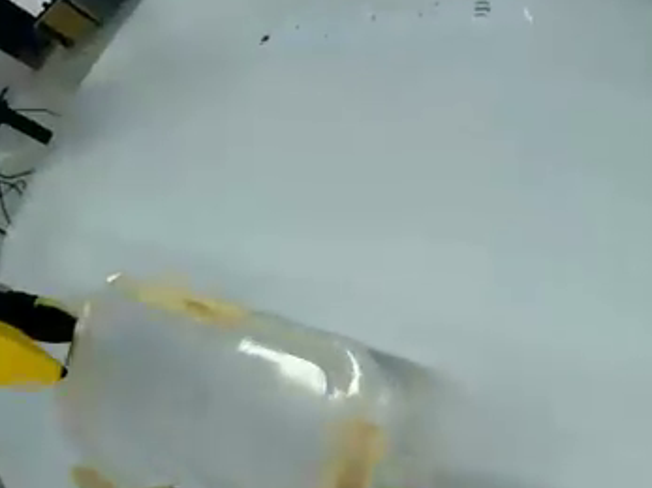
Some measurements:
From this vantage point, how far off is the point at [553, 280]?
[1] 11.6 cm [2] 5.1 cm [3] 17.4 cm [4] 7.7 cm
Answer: [3] 17.4 cm
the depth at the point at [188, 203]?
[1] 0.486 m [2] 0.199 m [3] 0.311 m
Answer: [3] 0.311 m
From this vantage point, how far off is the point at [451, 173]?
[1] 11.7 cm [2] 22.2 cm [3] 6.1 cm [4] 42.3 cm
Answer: [2] 22.2 cm
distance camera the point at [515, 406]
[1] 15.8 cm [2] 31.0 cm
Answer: [1] 15.8 cm
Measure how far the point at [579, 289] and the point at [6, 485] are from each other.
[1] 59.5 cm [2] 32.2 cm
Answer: [1] 59.5 cm
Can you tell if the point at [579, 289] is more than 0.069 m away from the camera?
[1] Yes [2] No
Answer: [1] Yes
